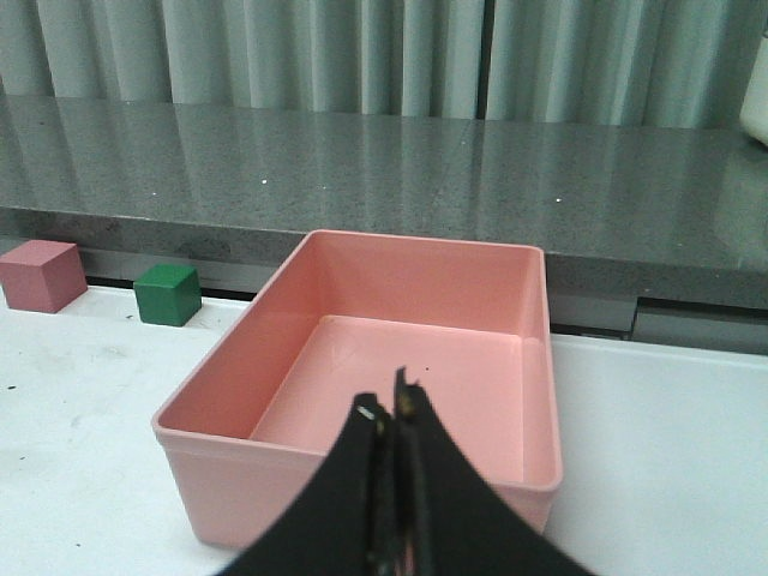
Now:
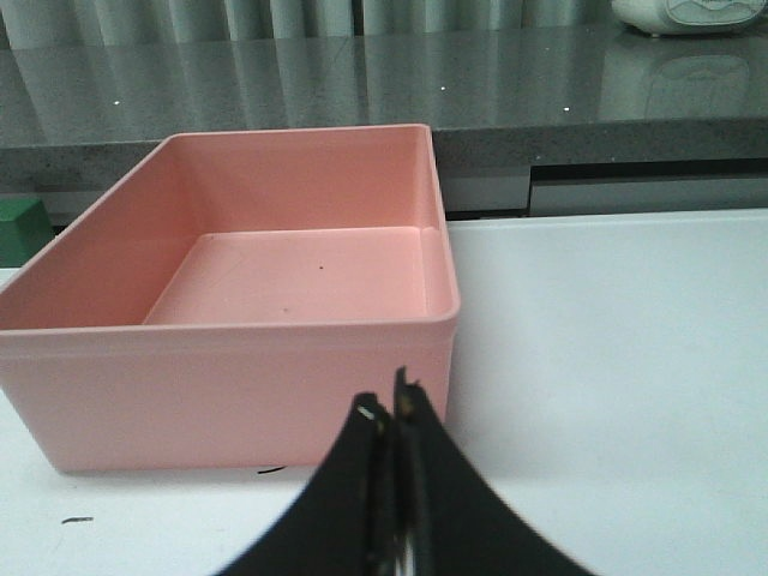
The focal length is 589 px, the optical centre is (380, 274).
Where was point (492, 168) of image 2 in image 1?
[599, 291]
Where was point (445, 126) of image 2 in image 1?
[558, 249]
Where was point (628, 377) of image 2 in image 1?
[713, 541]
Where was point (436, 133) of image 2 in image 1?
[548, 256]
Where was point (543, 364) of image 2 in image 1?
[630, 511]
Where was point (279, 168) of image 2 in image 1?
[399, 269]
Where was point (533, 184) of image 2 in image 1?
[639, 310]
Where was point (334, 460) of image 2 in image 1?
on the gripper
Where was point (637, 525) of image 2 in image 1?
out of view
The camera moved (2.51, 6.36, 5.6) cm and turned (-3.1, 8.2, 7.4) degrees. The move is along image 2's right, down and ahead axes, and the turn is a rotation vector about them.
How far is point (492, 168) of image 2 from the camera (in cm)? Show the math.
Match in image 1: (599, 291)
Lens distortion: small
Without the rotation = (599, 291) rotated by (3.1, -8.2, -7.4) degrees = (506, 237)
Shift in y = 237 - 168 = 69 px
Pixels from centre = 237 - 274 = -37 px
Depth = (focal length * move down - pixels from centre * move ahead) / shift = (589 * 6.36 - (-37) * 5.6) / 69 = (3746.04 - (-207.2)) / 69 = 3953.24 / 69 = 57.3 cm
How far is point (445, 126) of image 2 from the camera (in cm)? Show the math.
Match in image 1: (558, 249)
Lens distortion: small
Without the rotation = (558, 249) rotated by (3.1, -8.2, -7.4) degrees = (464, 201)
Shift in y = 201 - 126 = 75 px
Pixels from centre = 201 - 274 = -73 px
Depth = (focal length * move down - pixels from centre * move ahead) / shift = (589 * 6.36 - (-73) * 5.6) / 75 = (3746.04 - (-408.8)) / 75 = 4154.84 / 75 = 55.4 cm
